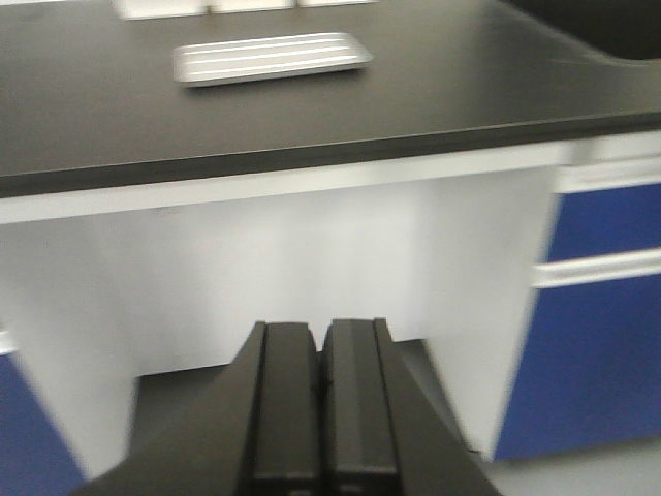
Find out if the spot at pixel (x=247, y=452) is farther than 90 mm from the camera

No

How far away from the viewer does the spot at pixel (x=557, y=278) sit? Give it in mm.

Looks like 670 mm.

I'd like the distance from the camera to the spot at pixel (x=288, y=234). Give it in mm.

Estimated at 992 mm.

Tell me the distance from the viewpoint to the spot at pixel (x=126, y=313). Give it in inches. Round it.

The depth is 41 in.

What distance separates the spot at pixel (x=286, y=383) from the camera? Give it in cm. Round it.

Maybe 10 cm.

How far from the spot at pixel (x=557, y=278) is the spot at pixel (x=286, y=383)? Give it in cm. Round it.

That's roughly 65 cm.

